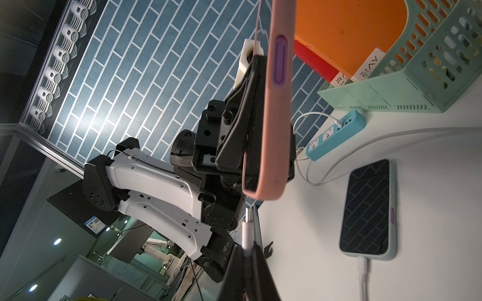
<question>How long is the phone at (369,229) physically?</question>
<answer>0.143 m</answer>
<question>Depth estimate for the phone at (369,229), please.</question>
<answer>0.230 m</answer>
